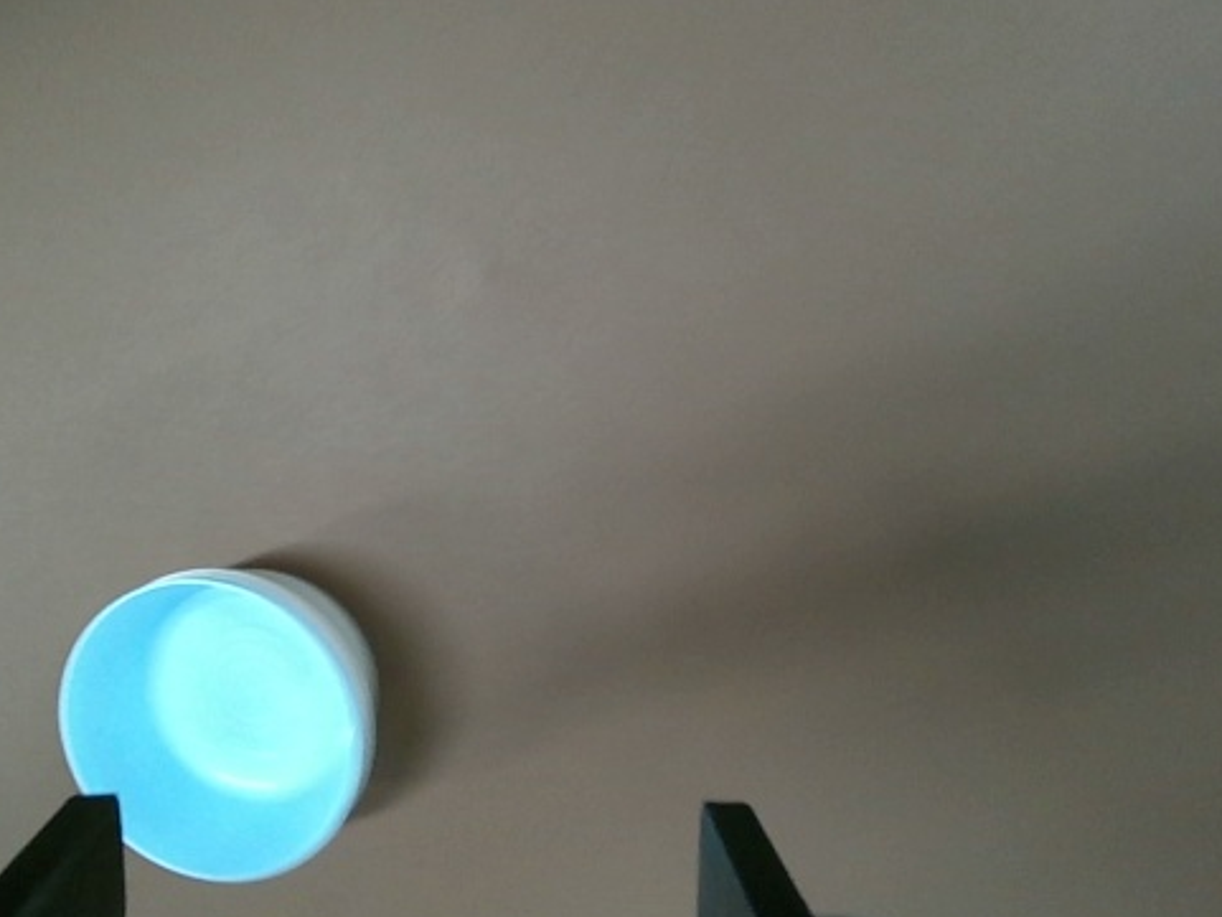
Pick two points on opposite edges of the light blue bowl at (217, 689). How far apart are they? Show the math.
Real size: about 12.1 cm
Opposite edges: (62, 725), (372, 725)
Size in the image = 372 - 62 = 310 px
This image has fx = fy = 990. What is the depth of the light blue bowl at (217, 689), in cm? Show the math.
Depth = focal length * real size / size in the image = 990 * 12.1 / 310 = 38.6 cm
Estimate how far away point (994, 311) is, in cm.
35.3
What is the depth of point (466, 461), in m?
0.396
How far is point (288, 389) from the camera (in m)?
0.407
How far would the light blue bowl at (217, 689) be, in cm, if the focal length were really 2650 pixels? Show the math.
Depth = focal length * real size / size in the image = 2650 * 12.1 / 310 = 103.4 cm
